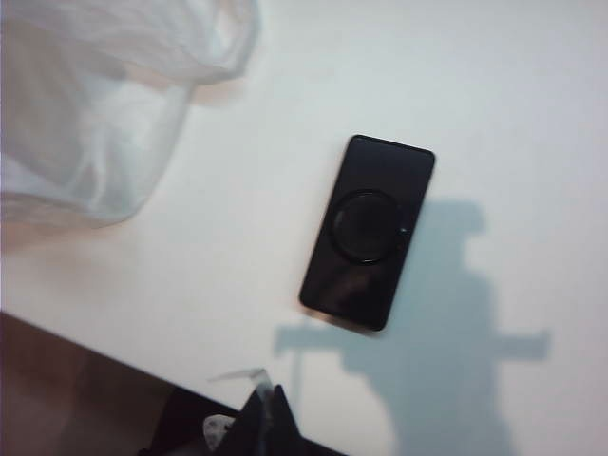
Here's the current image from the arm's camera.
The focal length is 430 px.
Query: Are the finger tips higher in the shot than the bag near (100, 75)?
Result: no
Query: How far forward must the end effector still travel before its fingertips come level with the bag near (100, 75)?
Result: 35.9 cm
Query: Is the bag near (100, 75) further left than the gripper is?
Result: yes
